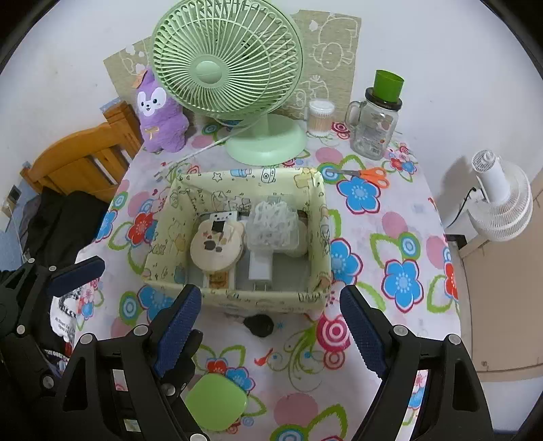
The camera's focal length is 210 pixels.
* **depth reading for the green rounded case at (x=215, y=401):** 0.20 m
* **depth reading for the round bear-faced tin at (x=217, y=245):** 0.27 m
* **depth reading for the yellow box at (x=237, y=300):** 0.18 m
* **depth reading for the worktop at (x=400, y=217):** 0.31 m
